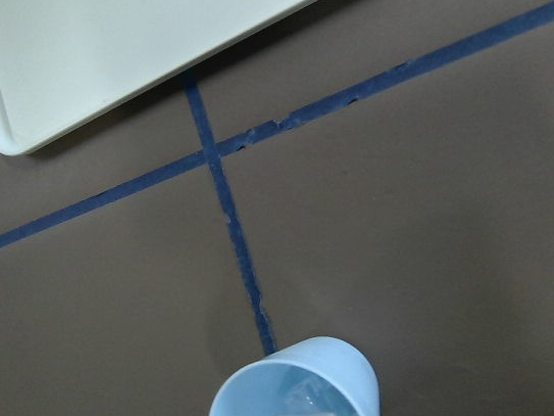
Prompt: Which is nearer in depth, the surface at x=80, y=258 or the surface at x=363, y=27?
A) the surface at x=363, y=27
B) the surface at x=80, y=258
Response: A

Prompt: Say which is nearer to the lens: the surface at x=86, y=131 or the surface at x=384, y=335.
A) the surface at x=86, y=131
B) the surface at x=384, y=335
Response: B

Prompt: what is distance between the surface at x=192, y=325 and the surface at x=291, y=303
A) 3.4 cm
B) 7.2 cm
Response: B

Prompt: Not the pixel distance, the real one: how far is the surface at x=179, y=390 from the surface at x=384, y=335?
A) 5.4 cm
B) 14.3 cm
C) 8.8 cm
D) 23.4 cm
Response: B

Prompt: Work out how far the surface at x=179, y=390 is from the camera's viewpoint.
A) 31.8 cm
B) 20.5 cm
C) 13.2 cm
D) 8.5 cm
Response: A

Prompt: how far away is the surface at x=192, y=325 from the camera in this shot
A) 31.4 cm
B) 20.8 cm
C) 13.8 cm
Response: A

Prompt: The surface at x=291, y=303 is less than 17 cm from camera, true?
A) No
B) Yes
Response: A

